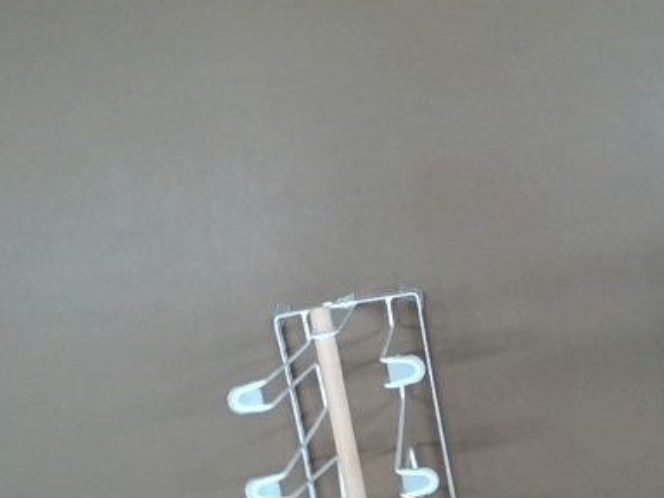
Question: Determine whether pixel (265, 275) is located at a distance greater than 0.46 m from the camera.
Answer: Yes

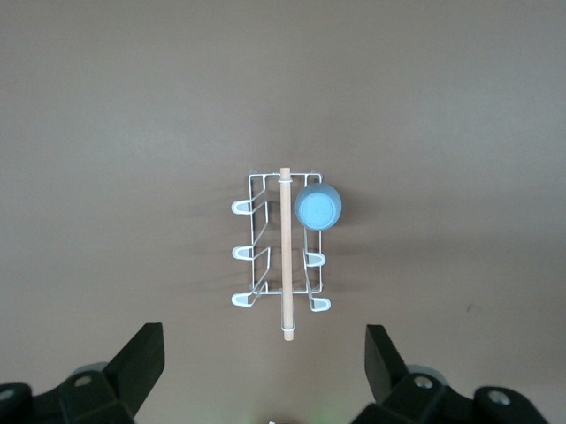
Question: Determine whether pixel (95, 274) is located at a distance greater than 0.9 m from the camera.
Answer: No

